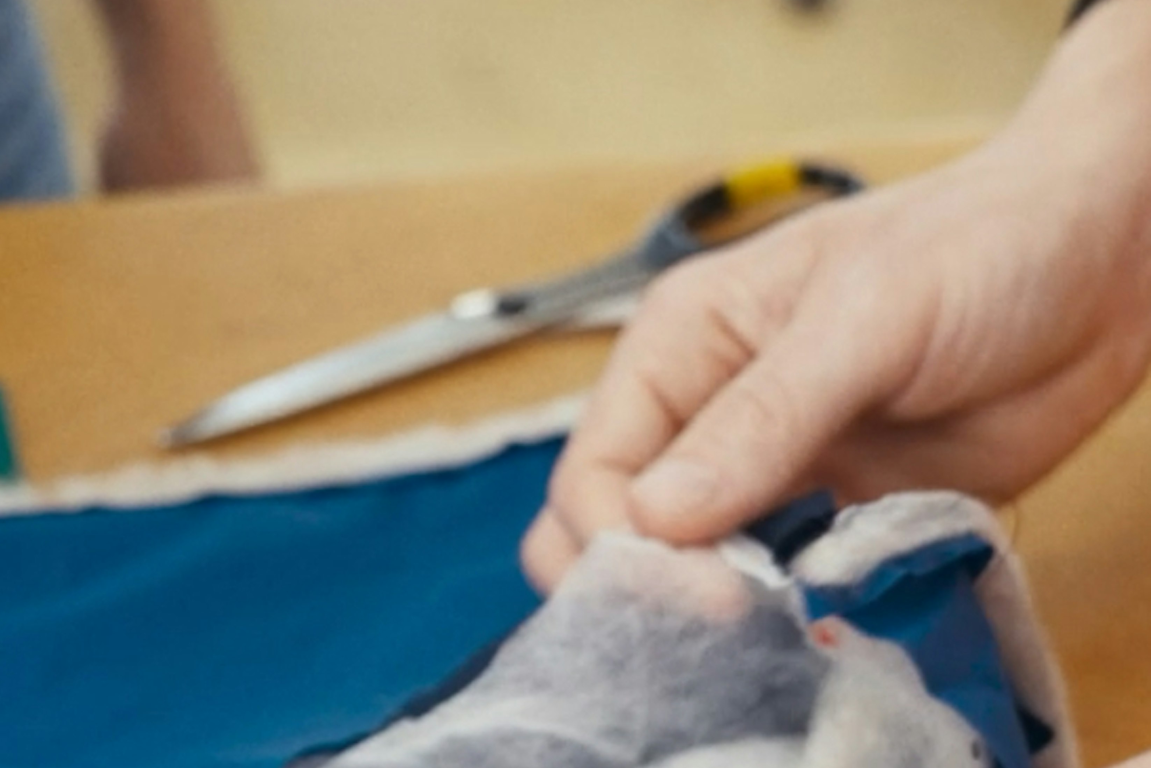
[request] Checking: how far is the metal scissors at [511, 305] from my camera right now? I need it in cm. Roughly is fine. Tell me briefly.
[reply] The depth of the metal scissors at [511, 305] is 77 centimetres.
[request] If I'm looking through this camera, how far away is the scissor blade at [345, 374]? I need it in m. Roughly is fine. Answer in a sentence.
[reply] The scissor blade at [345, 374] is at a depth of 0.75 metres.
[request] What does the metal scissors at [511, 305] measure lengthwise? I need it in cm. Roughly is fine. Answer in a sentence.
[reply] The real-world length of the metal scissors at [511, 305] comes to approximately 21 centimetres.
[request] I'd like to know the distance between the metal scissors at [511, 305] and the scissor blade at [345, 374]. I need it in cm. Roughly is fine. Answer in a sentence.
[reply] The real-world distance between the metal scissors at [511, 305] and the scissor blade at [345, 374] is approximately 5 centimetres.
